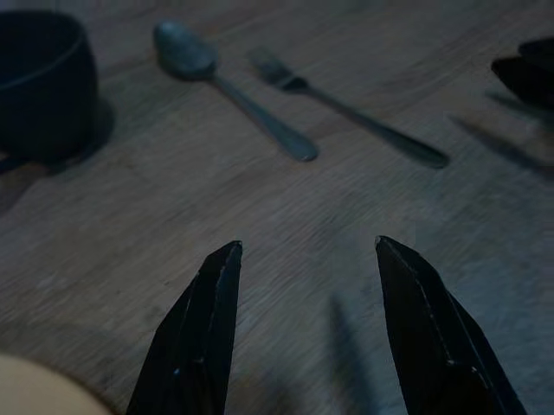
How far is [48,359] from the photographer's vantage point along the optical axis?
157mm

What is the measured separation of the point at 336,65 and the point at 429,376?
283mm

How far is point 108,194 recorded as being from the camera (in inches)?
8.61

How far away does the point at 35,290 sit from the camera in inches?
7.03

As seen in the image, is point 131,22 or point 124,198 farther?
point 131,22

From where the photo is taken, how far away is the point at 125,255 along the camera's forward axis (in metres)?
0.190

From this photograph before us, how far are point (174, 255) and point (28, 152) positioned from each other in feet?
0.383

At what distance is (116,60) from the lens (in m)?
0.326

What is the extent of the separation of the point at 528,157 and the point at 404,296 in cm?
20.0

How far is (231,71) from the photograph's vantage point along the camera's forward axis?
30.5 cm

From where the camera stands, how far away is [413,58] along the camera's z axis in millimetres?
309

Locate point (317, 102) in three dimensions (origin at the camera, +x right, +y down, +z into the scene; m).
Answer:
(0.029, -0.079, 0.271)

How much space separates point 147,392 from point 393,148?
0.214m

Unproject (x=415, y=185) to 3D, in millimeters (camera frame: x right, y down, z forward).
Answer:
(83, -13, 215)

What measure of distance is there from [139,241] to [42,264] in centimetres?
5.1

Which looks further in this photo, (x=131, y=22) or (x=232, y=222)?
(x=131, y=22)

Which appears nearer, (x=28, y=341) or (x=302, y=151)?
(x=28, y=341)

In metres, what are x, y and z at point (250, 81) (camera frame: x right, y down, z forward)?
(-0.023, -0.103, 0.293)

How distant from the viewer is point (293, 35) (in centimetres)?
34.3

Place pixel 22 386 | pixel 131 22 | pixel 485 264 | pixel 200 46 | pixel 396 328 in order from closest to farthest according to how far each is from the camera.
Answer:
pixel 396 328, pixel 22 386, pixel 485 264, pixel 200 46, pixel 131 22

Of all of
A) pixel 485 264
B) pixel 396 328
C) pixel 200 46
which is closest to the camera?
pixel 396 328

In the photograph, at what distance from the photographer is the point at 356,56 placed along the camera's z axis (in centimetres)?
31.3

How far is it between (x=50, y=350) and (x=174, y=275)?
0.203 feet
